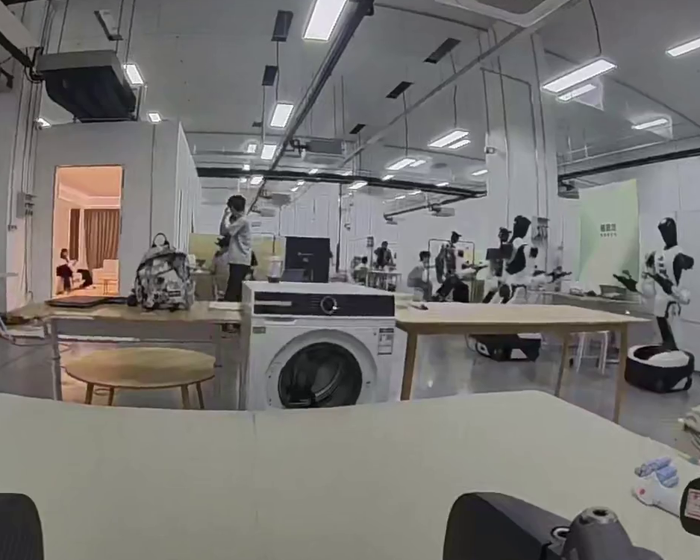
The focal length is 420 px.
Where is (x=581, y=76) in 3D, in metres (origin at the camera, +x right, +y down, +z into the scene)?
(3.051, -2.489, 4.588)

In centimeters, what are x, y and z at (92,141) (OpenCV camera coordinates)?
(-388.4, -225.5, 552.7)

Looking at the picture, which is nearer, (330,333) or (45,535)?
(45,535)

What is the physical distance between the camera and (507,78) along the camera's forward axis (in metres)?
6.735

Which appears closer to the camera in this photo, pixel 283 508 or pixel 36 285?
pixel 283 508

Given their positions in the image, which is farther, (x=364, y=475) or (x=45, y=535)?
(x=364, y=475)

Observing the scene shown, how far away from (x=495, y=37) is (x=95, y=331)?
25.761 ft

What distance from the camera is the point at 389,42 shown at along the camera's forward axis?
7542 millimetres

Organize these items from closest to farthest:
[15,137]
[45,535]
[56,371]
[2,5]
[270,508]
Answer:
[45,535] < [270,508] < [56,371] < [2,5] < [15,137]

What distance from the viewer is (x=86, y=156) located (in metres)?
5.505

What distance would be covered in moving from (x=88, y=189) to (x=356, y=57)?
5.889 m

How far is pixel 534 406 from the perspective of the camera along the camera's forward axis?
123.1 centimetres

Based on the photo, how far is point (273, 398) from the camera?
161.5 cm

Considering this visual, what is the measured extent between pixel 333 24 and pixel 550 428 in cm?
423.8

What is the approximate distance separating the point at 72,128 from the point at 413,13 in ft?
19.606

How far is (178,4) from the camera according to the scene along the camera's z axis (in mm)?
5774

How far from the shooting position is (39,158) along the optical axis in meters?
5.228

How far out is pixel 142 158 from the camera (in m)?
5.801

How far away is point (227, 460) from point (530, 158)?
24.023ft

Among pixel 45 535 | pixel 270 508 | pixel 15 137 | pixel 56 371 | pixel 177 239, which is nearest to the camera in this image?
pixel 45 535

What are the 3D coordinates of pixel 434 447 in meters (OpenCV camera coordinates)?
(0.209, 0.377, 0.933)

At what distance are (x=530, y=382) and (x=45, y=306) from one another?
379.8 cm

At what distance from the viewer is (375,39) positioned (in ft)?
24.392
